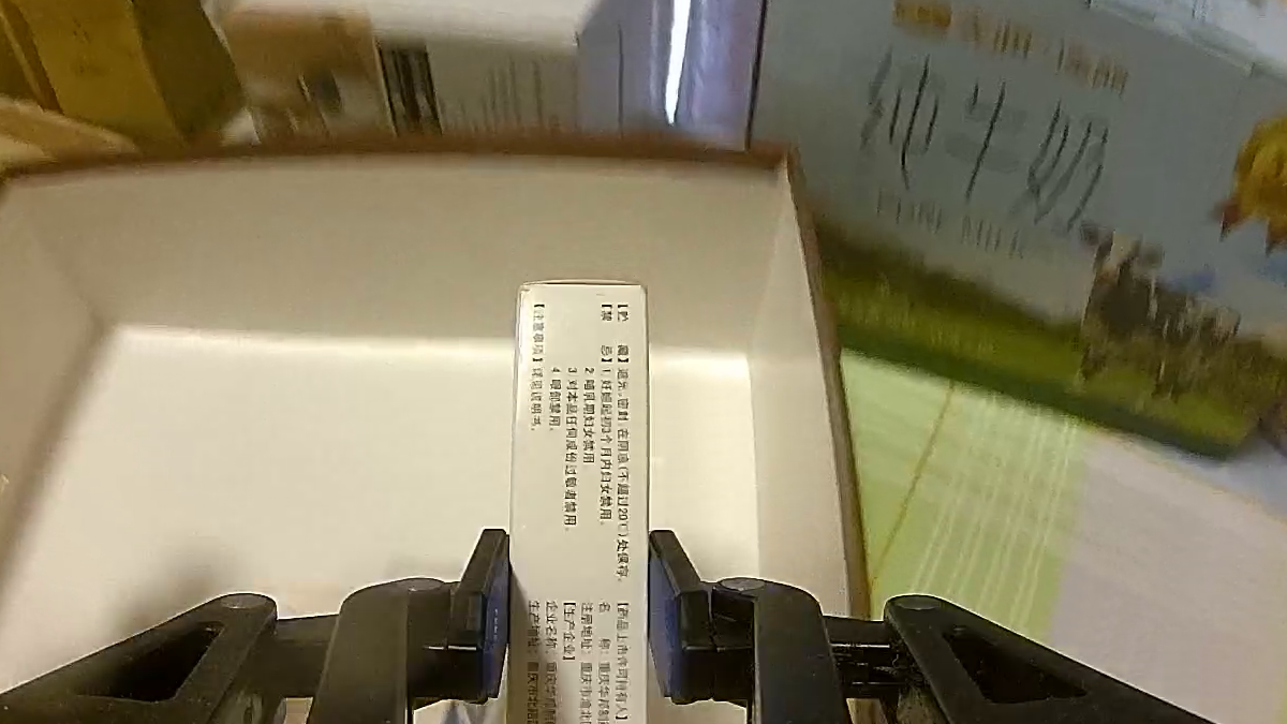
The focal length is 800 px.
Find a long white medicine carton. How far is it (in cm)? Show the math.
Location: (580, 463)
Edges: (509, 526), (649, 527)
Size in the image = √((649 - 509)² + (527 - 526)²) = 140 px
True size ≈ 2.2 cm
Distance from the camera = focal length · true size / size in the image = 800 · 2.2 / 140 = 12.6 cm
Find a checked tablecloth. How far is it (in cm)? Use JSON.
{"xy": [1063, 560], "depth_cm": 28.6}
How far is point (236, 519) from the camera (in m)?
0.31
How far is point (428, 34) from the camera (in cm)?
31.2
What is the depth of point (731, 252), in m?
0.31
